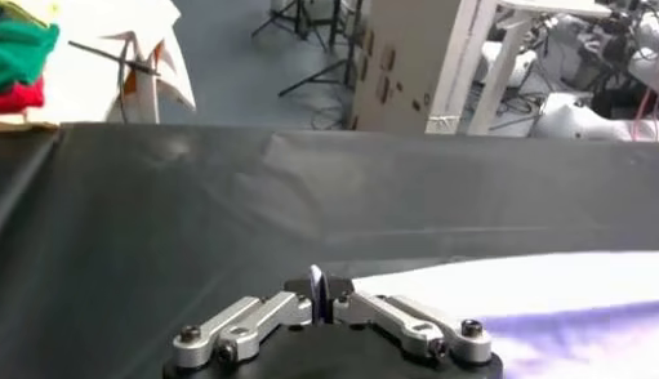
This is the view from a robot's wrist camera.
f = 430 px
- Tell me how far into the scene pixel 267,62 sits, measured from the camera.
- ~105.5 inches.
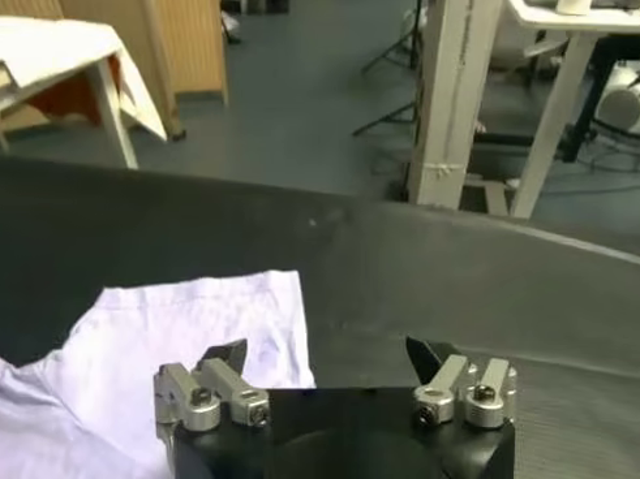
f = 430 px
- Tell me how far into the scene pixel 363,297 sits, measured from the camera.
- ~12.8 inches.
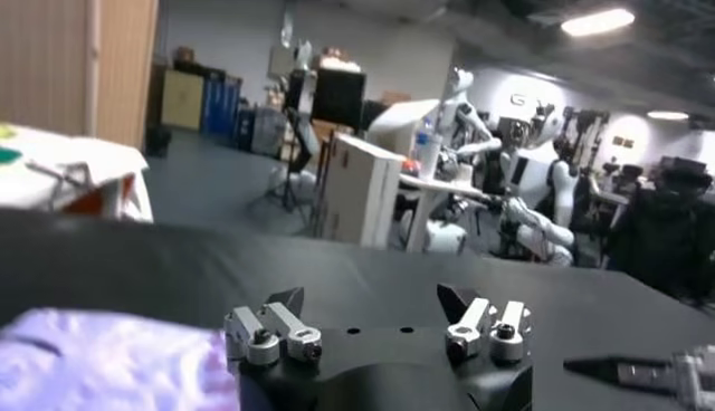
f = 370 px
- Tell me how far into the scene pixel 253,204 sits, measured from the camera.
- ~132.9 inches.
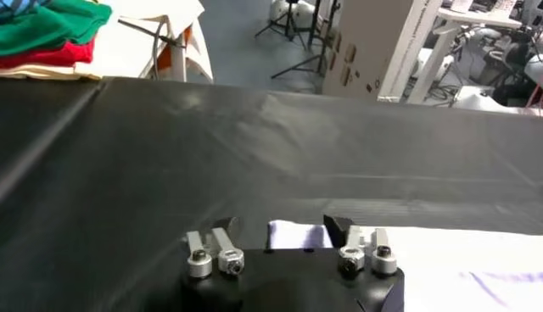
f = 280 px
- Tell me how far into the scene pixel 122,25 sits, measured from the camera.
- ~21.0 inches.
